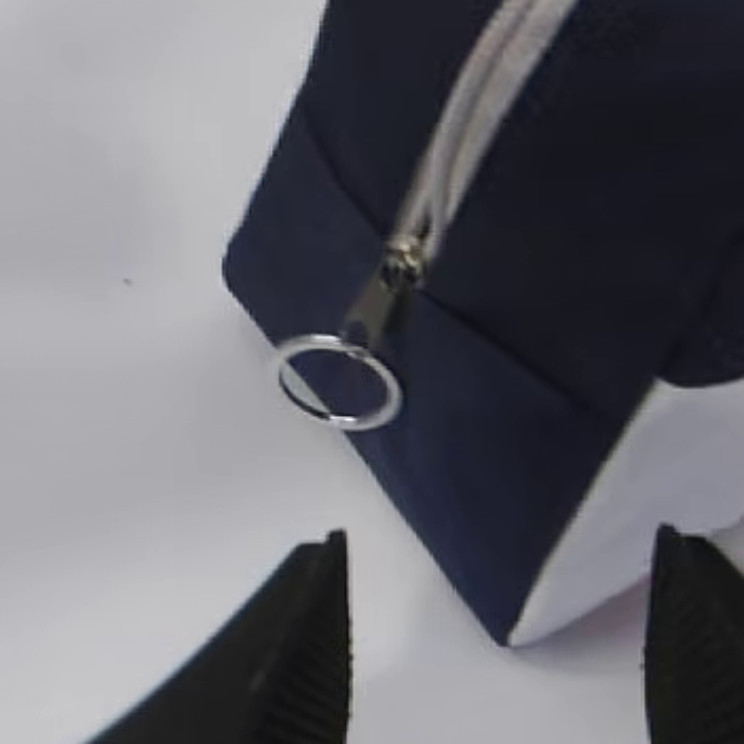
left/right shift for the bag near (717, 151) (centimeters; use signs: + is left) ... -3
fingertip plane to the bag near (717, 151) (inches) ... 2
